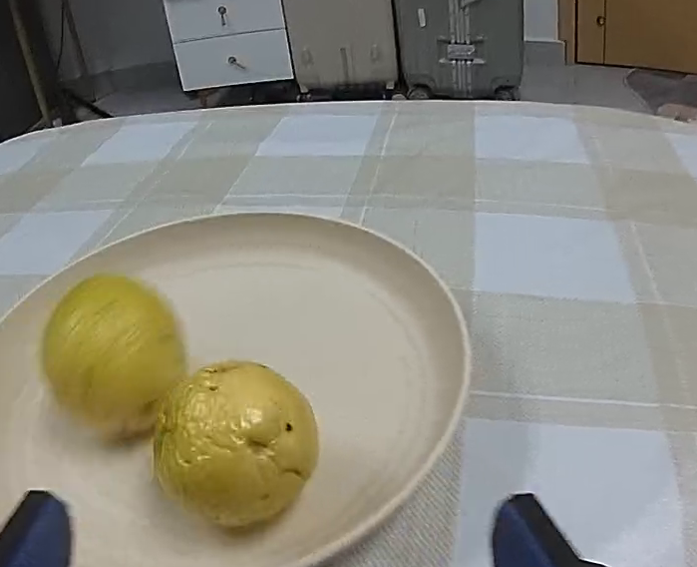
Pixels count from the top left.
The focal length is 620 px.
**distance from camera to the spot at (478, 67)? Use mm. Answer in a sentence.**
The z-distance from the camera to the spot at (478, 67) is 1639 millimetres.

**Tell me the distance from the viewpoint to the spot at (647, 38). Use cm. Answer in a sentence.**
The camera sees the spot at (647, 38) at a depth of 201.2 centimetres.

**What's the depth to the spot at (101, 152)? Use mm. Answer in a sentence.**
Relative to the camera, the spot at (101, 152) sits at a depth of 467 millimetres.

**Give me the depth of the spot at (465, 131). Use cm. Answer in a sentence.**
The range from the camera to the spot at (465, 131) is 42.4 centimetres.

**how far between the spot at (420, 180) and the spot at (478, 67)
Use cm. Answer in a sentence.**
Measured point to point, the spot at (420, 180) and the spot at (478, 67) are 142.6 centimetres apart.

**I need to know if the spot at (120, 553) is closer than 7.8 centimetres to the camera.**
no

